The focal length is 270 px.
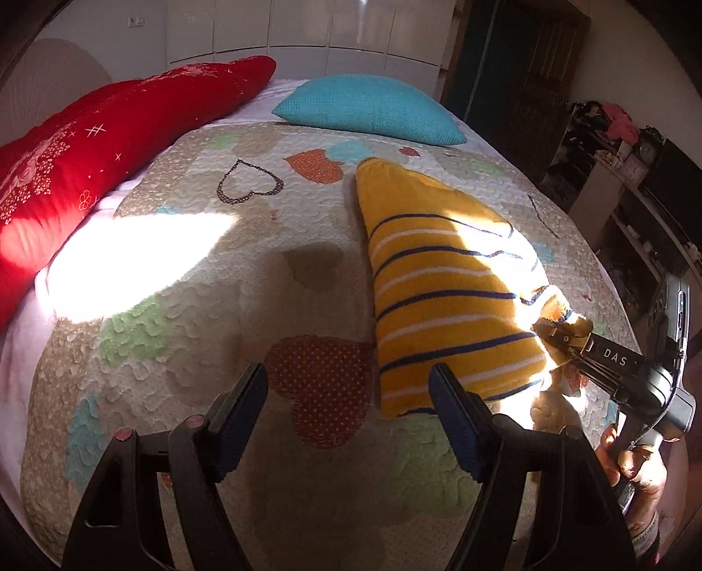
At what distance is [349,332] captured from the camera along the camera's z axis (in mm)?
227

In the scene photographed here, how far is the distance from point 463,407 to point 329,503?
0.126 m

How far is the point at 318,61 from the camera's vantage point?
137.9 centimetres

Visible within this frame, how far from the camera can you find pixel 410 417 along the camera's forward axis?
0.606ft

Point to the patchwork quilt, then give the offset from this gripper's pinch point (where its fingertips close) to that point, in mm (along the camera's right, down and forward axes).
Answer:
(228,272), offset (-120, -56, 122)

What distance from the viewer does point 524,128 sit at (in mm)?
1906

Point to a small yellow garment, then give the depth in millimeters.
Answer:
(443,286), 190 millimeters

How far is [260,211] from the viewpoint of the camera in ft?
1.056

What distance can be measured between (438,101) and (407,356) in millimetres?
2927

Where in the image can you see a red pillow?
[83,171]

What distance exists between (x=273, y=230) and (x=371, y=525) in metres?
0.302

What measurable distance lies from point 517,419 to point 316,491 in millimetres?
174

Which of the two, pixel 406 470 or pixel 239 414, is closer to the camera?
pixel 239 414

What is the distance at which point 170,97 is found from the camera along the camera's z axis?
37.2 centimetres

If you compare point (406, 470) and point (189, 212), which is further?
point (189, 212)

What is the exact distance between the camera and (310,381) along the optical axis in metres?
0.196

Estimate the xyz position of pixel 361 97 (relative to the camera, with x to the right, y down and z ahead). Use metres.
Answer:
(0.027, -0.413, 0.459)

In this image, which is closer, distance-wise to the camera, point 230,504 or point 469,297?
point 230,504

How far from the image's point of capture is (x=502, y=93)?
2.098m

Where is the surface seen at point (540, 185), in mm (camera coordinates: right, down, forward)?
(1717, -968, 1812)

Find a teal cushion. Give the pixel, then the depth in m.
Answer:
(373, 107), 0.467 m
